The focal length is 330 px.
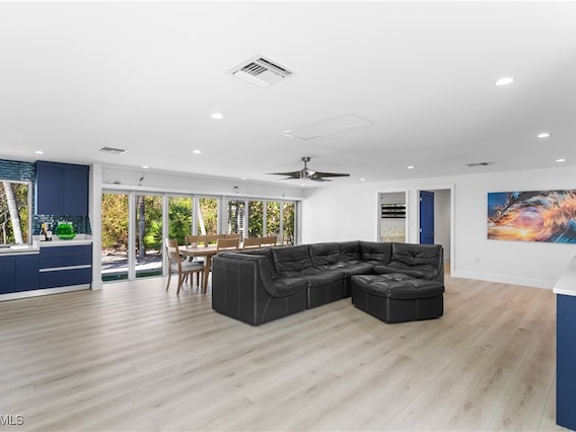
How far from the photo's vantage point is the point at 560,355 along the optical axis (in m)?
2.24

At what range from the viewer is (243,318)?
4.21 meters

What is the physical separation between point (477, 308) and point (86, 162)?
694cm

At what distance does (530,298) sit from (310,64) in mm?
5719

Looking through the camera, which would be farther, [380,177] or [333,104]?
[380,177]

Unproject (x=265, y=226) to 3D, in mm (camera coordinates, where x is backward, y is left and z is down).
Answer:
(-9913, 693, 318)

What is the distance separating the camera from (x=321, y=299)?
5027mm

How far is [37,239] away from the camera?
18.8 feet

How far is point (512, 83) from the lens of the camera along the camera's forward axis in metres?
2.43

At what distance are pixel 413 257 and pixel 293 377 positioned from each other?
3830 mm

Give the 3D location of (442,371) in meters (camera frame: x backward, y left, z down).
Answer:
(-2.94, -1.35, 1.37)

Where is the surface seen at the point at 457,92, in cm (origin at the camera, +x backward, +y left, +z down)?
(-259, -131, -95)

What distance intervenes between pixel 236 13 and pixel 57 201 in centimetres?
578

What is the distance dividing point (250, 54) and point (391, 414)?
8.34ft

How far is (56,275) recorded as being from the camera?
558 centimetres

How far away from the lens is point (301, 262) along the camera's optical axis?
221 inches

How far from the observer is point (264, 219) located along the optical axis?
32.3 ft

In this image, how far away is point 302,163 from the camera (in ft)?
19.8

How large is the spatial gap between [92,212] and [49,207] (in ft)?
2.22

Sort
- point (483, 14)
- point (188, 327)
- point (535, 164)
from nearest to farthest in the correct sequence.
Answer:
point (483, 14)
point (188, 327)
point (535, 164)

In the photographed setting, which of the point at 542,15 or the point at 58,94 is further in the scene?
the point at 58,94

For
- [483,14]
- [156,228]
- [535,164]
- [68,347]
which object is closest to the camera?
[483,14]
